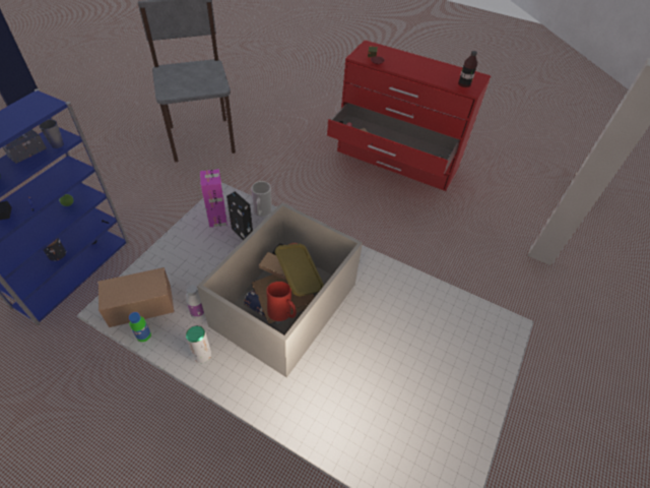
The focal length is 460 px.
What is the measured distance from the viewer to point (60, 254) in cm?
216.3

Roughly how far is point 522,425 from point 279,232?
1370 millimetres

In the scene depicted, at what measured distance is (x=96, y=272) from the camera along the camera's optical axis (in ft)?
7.791

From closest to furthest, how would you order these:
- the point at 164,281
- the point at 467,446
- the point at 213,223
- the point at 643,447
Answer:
the point at 467,446 → the point at 164,281 → the point at 213,223 → the point at 643,447

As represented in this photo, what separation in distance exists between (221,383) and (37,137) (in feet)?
4.452

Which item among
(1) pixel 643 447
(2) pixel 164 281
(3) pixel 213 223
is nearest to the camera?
(2) pixel 164 281

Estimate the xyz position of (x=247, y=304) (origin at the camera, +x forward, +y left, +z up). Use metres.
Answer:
(1.432, 0.246, -0.191)

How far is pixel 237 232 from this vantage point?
5.419 feet

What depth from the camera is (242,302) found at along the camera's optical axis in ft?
4.836

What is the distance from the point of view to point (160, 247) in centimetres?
160.7

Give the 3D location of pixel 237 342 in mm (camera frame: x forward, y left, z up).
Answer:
(1357, 264, -294)

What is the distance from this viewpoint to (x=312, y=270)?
139.0cm

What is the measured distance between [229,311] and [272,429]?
338mm

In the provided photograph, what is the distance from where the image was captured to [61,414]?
189.8 cm

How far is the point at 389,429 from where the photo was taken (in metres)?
1.242

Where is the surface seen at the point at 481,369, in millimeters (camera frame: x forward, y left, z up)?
(1372, -467, -374)

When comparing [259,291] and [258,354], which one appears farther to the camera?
[259,291]

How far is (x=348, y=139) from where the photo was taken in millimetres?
2726

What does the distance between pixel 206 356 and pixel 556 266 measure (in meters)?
2.065

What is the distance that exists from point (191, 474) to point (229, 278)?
936mm

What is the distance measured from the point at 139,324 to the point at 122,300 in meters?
0.100

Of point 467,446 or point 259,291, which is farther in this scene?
point 259,291
